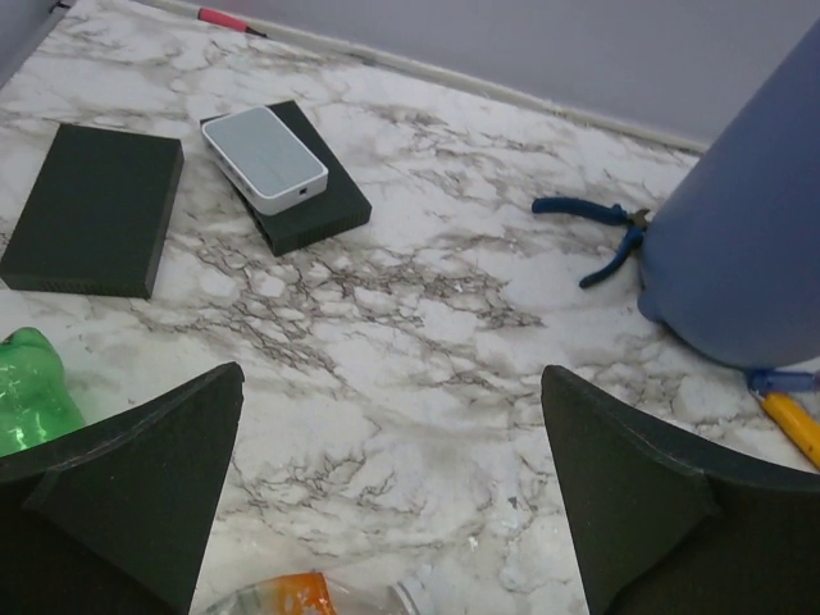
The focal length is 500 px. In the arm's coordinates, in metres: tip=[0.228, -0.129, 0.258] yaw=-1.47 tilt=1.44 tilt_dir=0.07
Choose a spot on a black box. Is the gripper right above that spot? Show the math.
Black box: at (90, 233)
Going straight down, the gripper lands at: (317, 522)
Offset right in the image ≈ -0.199 m
Offset up in the image ≈ 0.199 m
Image right, in the arm's axes = (cos(yaw), sin(yaw)) = (cos(-1.47), sin(-1.47)) = (0.101, -0.995)
Image up, in the arm's axes = (-sin(yaw), cos(yaw)) = (0.995, 0.101)
Move = offset right × image right + offset up × image up = -0.199 × (0.101, -0.995) + 0.199 × (0.995, 0.101) = (0.178, 0.218) m
New position = tip + move = (0.228, -0.129) + (0.178, 0.218) = (0.406, 0.089) m
Distance to move = √(0.178² + 0.218²) = 0.281 m
Lined up (within 0.02 m)? 0.281 ≥ 0.02, so no
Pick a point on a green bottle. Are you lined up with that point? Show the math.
Green bottle: at (39, 409)
Going straight down, the gripper lands at: (317, 522)
Offset right in the image ≈ -0.175 m
Offset up in the image ≈ 0.048 m
Image right, in the arm's axes = (cos(yaw), sin(yaw)) = (cos(-1.47), sin(-1.47)) = (0.101, -0.995)
Image up, in the arm's axes = (-sin(yaw), cos(yaw)) = (0.995, 0.101)
Move = offset right × image right + offset up × image up = -0.175 × (0.101, -0.995) + 0.048 × (0.995, 0.101) = (0.030, 0.179) m
New position = tip + move = (0.228, -0.129) + (0.030, 0.179) = (0.258, 0.050) m
Distance to move = √(0.030² + 0.179²) = 0.181 m
Lined up (within 0.02 m)? 0.181 ≥ 0.02, so no
